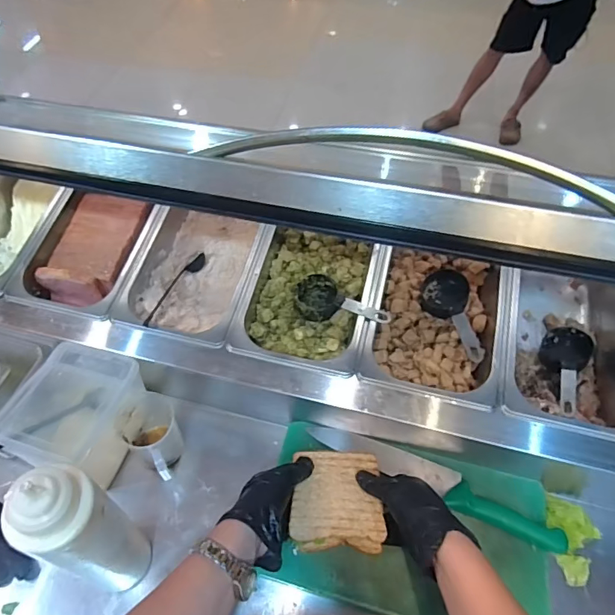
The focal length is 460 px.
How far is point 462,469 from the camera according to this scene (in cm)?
60.0

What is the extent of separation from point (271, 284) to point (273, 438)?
0.226 m

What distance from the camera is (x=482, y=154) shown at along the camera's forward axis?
14.94 inches

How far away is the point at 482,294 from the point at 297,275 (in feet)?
0.913

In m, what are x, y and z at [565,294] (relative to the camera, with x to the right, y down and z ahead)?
(0.408, -0.017, 0.779)

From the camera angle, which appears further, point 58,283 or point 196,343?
point 58,283

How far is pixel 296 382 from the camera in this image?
0.577m

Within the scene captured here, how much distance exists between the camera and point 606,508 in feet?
2.004

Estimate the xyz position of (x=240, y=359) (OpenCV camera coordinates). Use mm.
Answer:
(-90, 70, 600)

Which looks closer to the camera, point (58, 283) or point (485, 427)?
point (485, 427)

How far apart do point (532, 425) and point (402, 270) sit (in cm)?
27.5

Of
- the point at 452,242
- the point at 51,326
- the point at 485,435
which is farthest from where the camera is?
the point at 51,326

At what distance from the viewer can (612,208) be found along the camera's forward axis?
1.219 ft

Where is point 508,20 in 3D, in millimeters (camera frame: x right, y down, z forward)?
(946, -1362, 2442)

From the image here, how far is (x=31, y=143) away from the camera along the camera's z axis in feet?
1.367

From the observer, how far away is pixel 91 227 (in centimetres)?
71.8

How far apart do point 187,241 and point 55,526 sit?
1.703 feet

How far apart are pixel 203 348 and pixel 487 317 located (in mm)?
397

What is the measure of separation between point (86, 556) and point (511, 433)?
0.487 m

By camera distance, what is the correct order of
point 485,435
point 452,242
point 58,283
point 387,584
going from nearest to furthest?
point 452,242 → point 387,584 → point 485,435 → point 58,283

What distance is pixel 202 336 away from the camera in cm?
63.2

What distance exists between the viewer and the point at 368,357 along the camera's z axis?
603 mm

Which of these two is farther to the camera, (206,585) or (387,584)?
(387,584)
